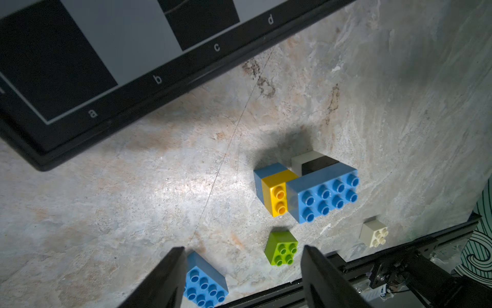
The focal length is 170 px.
Which sideways direction, right or left, would not bring the gripper nearer to the blue lego brick at pixel x=320, y=191 as the camera sees it? Answer: Left
Should a hand pushing the blue lego brick at pixel x=320, y=191 toward the gripper rest on its right side, camera's view? Answer: Yes
